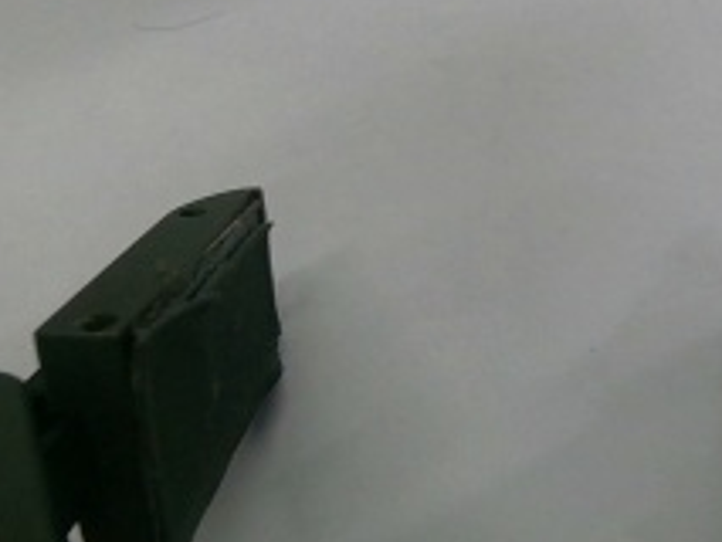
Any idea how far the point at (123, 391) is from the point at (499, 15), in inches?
3.7
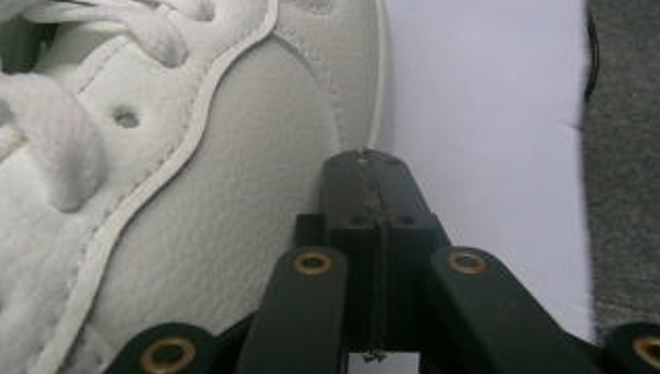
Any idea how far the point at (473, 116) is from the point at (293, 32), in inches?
3.0
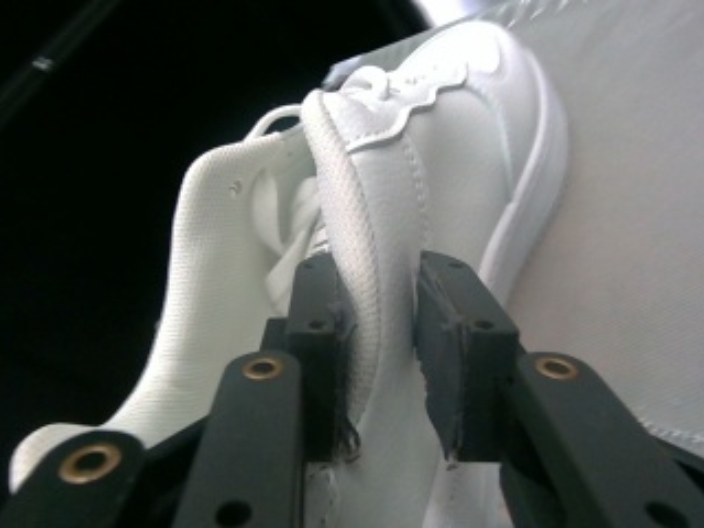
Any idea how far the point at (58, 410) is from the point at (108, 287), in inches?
11.9
